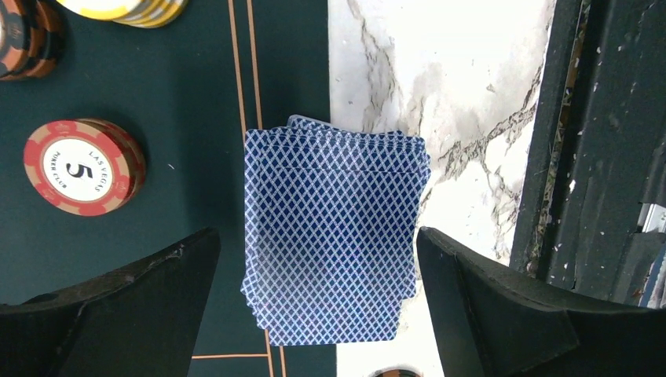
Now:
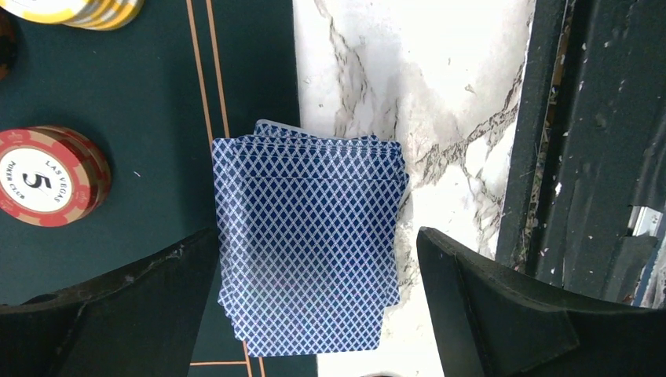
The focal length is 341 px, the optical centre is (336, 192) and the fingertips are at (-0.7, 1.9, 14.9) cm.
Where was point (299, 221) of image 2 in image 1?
[325, 211]
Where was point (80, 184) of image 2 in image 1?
[120, 175]
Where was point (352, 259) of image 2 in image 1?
[374, 250]
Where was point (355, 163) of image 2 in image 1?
[382, 156]
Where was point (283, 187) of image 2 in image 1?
[311, 178]
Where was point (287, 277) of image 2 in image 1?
[311, 267]
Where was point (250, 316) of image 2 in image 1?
[274, 304]
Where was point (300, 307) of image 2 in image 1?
[322, 296]
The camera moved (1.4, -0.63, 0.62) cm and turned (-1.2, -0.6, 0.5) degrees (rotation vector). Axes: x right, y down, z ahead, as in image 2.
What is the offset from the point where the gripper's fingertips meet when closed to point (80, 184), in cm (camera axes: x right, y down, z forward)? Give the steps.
In image 1: (120, 175)
Lens distortion: small
Corrected for the turn = (120, 175) rotated by (1.2, 0.6, -0.5) degrees = (125, 170)
Parallax in x = 125 − 80 = 45 px
Pixels from centre = 125 − 336 = -211 px
Depth = (focal length × move right − pixels from centre × move ahead) ÷ parallax = (341 × 1.4 − (-211) × 0.62) ÷ 45 = (477.4 − (-130.82)) ÷ 45 = 608.22 ÷ 45 = 13.5 cm
Right of the camera ≈ -10.3 cm
Down from the camera ≈ -0.3 cm
Offset = (right, down, depth) − fingertips = (-10.3, -0.3, 13.5) − (-0.7, 1.9, 14.9) = (-9.6, -2.2, -1.4) cm
Would the fingertips close on that exact spot? no
